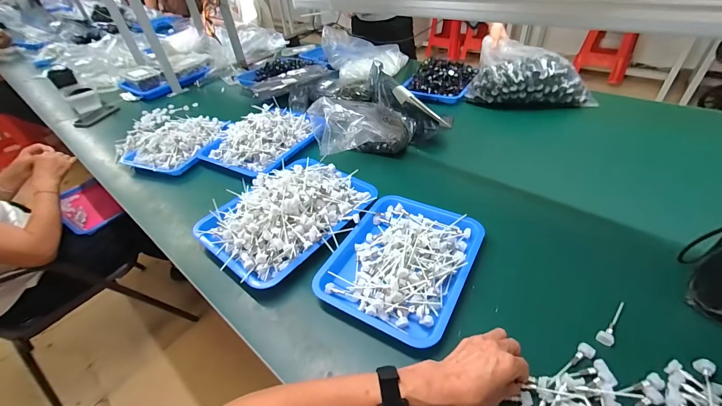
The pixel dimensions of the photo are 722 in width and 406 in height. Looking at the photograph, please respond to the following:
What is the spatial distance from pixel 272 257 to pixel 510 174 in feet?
3.394

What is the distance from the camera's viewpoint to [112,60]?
1.799 metres

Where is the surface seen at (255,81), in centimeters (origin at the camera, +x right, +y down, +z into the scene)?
(-44.7, -51.8, 135.6)

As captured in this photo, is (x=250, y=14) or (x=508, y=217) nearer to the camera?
(x=508, y=217)

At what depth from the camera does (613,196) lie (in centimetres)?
107.6

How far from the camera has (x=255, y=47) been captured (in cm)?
167.1

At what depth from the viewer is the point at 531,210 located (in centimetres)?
74.3

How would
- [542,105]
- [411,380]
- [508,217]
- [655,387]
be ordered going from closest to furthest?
[411,380]
[655,387]
[508,217]
[542,105]

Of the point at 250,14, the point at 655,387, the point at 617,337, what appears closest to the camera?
the point at 655,387

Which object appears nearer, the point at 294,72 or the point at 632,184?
the point at 632,184

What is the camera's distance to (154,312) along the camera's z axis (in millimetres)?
1388

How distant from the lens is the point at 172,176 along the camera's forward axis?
3.099 feet

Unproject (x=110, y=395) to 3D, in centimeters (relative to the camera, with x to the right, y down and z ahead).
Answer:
(-95.9, 73.5, 121.9)

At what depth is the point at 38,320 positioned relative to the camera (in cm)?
99.8

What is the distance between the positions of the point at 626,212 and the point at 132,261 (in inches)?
67.49

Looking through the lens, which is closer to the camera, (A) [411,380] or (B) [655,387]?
(A) [411,380]

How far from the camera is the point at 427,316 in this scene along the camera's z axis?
0.480 meters

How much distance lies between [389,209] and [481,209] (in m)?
0.263

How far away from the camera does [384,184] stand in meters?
0.822

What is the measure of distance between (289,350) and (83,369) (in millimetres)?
1422

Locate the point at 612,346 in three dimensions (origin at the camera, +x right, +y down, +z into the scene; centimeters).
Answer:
(35.3, 20.2, 44.8)

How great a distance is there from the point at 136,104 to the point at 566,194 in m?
1.777

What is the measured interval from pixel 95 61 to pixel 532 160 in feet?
7.272
